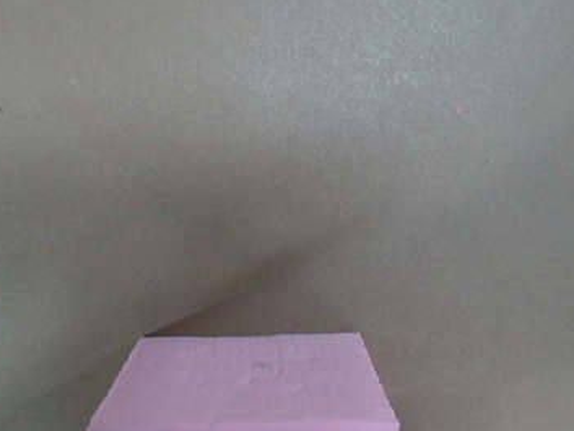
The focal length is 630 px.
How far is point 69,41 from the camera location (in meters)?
0.167

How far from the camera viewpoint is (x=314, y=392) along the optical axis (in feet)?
0.463

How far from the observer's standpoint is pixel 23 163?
6.70 inches

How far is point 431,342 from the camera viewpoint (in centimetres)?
18.2

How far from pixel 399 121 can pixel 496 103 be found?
0.092ft

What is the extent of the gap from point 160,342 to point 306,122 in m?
0.073

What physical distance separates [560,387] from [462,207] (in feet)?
0.207

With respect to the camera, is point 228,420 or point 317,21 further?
point 317,21

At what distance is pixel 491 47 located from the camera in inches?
6.83

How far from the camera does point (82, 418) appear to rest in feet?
0.586

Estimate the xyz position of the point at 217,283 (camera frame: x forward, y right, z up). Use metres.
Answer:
(0.177, -0.020, -0.019)

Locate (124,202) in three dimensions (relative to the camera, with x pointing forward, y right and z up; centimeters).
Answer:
(17.3, -4.5, 0.3)

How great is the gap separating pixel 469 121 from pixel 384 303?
0.056 meters

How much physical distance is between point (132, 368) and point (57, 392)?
38 millimetres

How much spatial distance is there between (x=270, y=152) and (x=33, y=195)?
66mm

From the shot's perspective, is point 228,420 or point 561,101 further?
point 561,101

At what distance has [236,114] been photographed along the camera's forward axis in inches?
6.77

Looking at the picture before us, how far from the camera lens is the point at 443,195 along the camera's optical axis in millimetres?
177

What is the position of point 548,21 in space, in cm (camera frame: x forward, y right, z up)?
(17.4, 7.2, 5.3)

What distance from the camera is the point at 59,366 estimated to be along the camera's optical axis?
177mm
